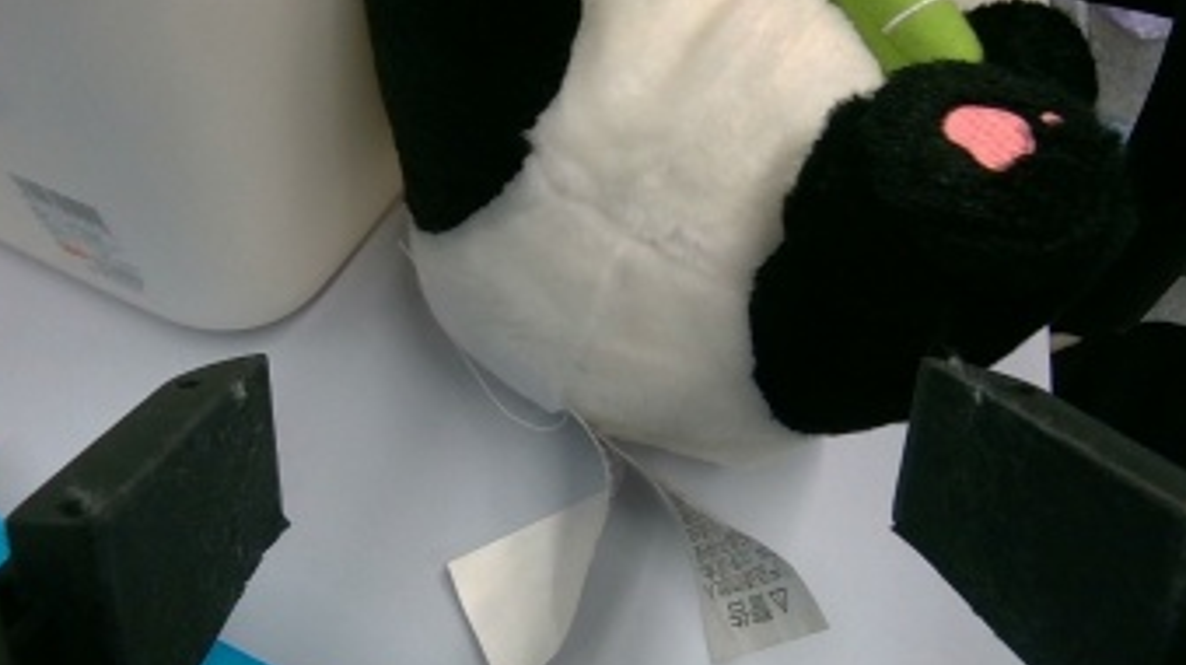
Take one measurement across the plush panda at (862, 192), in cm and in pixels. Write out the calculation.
Physical size ≈ 12.9 cm
Endpoints: (407, 192), (1121, 192)
Size in pixels = 1121 − 407 = 714 px
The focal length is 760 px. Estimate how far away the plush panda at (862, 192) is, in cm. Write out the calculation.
Distance from the camera = focal length × physical size / size in pixels = 760 × 12.9 / 714 = 13.7 cm
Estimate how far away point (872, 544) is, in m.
0.211
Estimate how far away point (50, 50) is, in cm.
13.0
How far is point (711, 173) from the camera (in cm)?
14.6
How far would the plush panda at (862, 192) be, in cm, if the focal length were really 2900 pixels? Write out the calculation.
Distance from the camera = focal length × physical size / size in pixels = 2900 × 12.9 / 714 = 52.4 cm
